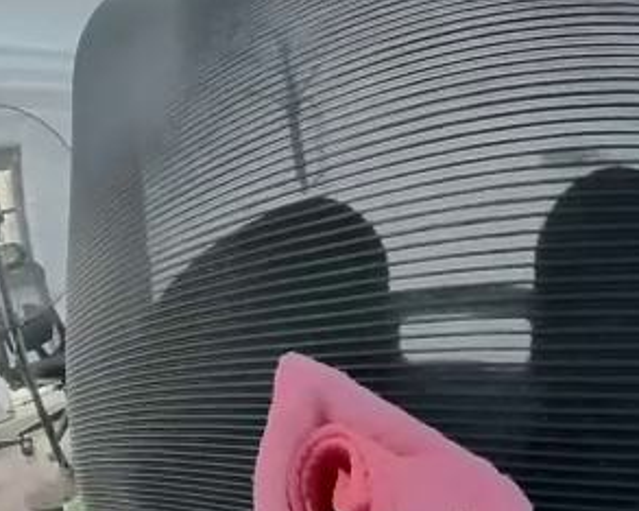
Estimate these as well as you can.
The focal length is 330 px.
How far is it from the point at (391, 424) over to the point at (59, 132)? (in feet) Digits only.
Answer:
9
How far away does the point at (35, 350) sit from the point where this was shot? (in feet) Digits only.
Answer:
5
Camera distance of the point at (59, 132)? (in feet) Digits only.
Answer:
6
